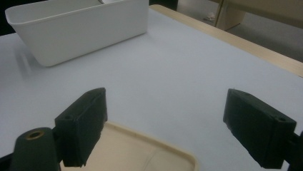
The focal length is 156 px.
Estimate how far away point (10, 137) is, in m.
0.209
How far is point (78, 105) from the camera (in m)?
0.074
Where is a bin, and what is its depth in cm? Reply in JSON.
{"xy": [82, 32], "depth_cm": 30.6}
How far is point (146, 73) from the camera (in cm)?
29.9
